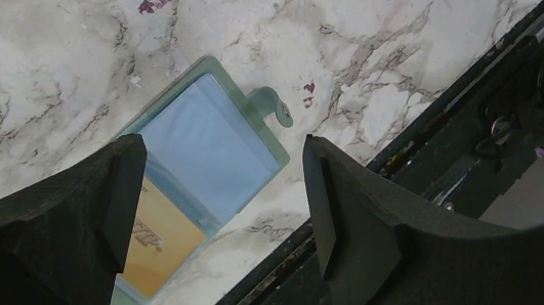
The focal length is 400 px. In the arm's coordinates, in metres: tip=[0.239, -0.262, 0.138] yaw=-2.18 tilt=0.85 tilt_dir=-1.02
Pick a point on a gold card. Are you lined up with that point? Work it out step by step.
Gold card: pixel (166, 237)
Going straight down, the gripper lands at: (151, 105)
Gap right in the image ≈ 0.006 m
Gap up in the image ≈ -0.089 m
Image right, in the arm's axes = (cos(yaw), sin(yaw)) = (cos(-2.18), sin(-2.18)) = (-0.572, -0.820)
Image up, in the arm's axes = (-sin(yaw), cos(yaw)) = (0.820, -0.572)
Move = gap right · image right + gap up · image up = 0.006 · (-0.572, -0.820) + (-0.089) · (0.820, -0.572) = (-0.076, 0.046) m
Target = tip + move = (0.239, -0.262) + (-0.076, 0.046) = (0.163, -0.216) m
Length of the move = √((-0.076)² + 0.046²) = 0.089 m
Lined up (within 0.02 m)? 0.089 ≥ 0.02, so no
